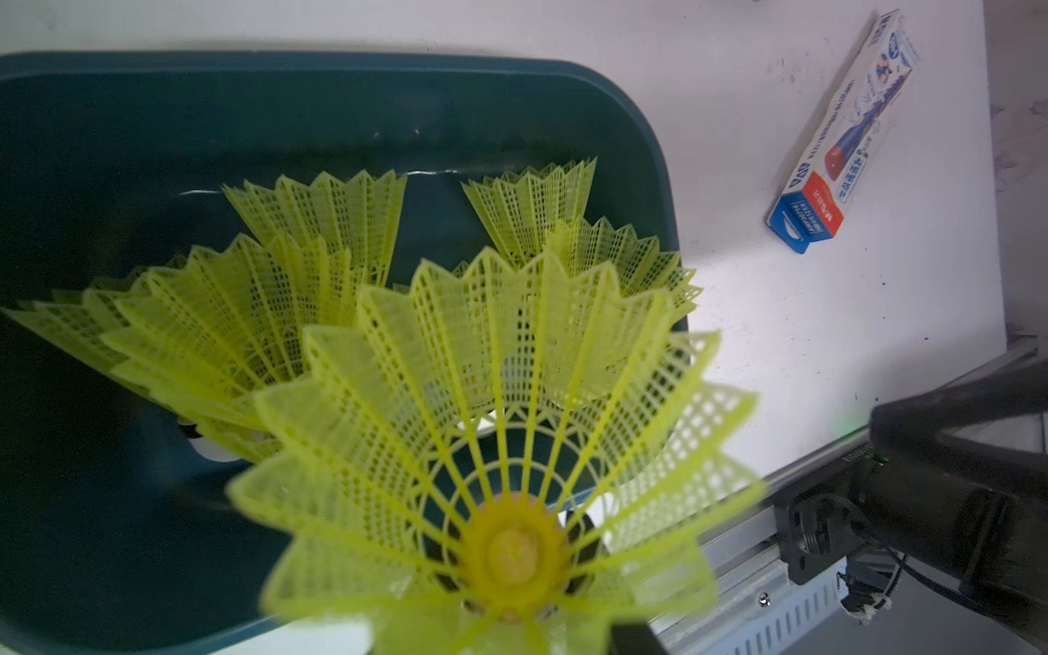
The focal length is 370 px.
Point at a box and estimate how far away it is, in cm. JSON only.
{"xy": [805, 216], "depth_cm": 26.6}
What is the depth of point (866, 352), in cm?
31.1
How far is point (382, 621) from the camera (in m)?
0.070
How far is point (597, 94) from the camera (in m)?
0.147
